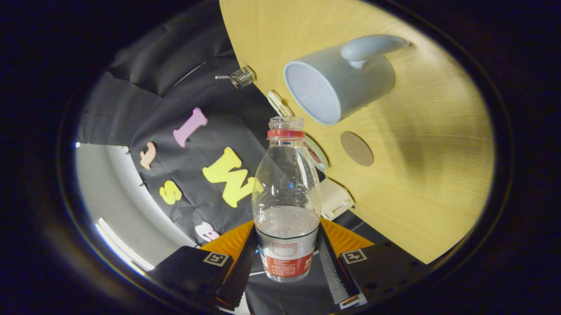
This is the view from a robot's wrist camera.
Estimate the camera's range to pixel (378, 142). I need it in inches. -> The camera is 9.3 in from pixel (378, 142).
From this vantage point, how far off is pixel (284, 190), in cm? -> 10.2 cm.
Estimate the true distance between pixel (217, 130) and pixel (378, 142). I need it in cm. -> About 80.8 cm, straight-line.
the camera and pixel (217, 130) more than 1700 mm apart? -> no
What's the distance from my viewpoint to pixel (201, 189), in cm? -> 84.9 cm, roughly.
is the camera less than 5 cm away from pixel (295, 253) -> no
